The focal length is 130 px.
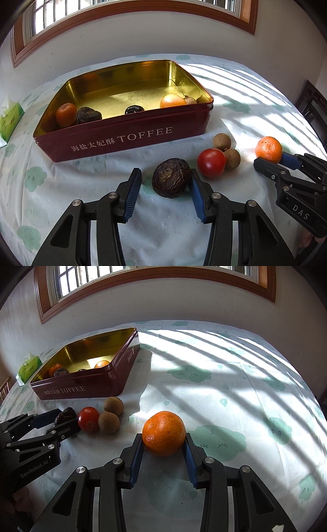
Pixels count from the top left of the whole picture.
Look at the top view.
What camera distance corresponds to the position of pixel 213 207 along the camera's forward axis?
6.8cm

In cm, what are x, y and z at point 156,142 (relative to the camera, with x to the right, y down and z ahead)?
(-0.9, 0.4, 15.1)

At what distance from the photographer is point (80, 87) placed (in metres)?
0.218

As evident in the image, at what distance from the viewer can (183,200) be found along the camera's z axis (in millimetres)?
111

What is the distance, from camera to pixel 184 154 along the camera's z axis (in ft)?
0.475

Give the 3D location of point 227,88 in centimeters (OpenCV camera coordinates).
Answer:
(15.5, -12.3, 26.6)

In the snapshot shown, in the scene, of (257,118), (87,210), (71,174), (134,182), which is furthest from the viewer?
(257,118)

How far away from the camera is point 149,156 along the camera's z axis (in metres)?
0.143

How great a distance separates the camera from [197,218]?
9.9cm

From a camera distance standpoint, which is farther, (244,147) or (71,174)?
(244,147)

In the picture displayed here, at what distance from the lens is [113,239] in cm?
4.2

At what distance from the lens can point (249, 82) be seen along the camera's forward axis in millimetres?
327

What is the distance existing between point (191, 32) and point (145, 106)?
571mm

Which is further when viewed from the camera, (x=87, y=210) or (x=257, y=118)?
(x=257, y=118)

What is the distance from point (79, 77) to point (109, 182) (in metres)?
0.230

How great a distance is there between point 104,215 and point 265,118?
30.4 centimetres

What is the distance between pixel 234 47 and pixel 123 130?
0.820m

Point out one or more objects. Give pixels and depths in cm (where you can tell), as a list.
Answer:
- dark wrinkled fruit [171,177]: 10.1 cm
- red tomato [211,162]: 11.1 cm
- red TOFFEE tin [126,141]: 13.6 cm
- dark wooden chair [314,111]
- green tissue pack [9,121]
